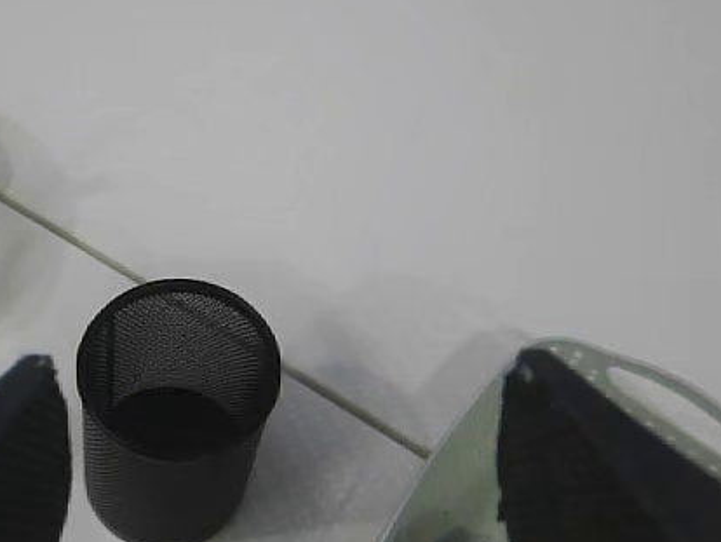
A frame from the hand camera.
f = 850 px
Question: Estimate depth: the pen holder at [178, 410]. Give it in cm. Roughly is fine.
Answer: 44 cm

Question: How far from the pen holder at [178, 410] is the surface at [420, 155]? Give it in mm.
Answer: 255 mm

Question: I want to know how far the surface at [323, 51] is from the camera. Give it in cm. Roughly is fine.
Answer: 64 cm

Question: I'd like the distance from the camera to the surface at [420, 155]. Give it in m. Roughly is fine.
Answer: 0.59 m

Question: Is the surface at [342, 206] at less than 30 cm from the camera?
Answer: No

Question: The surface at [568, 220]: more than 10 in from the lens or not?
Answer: Yes

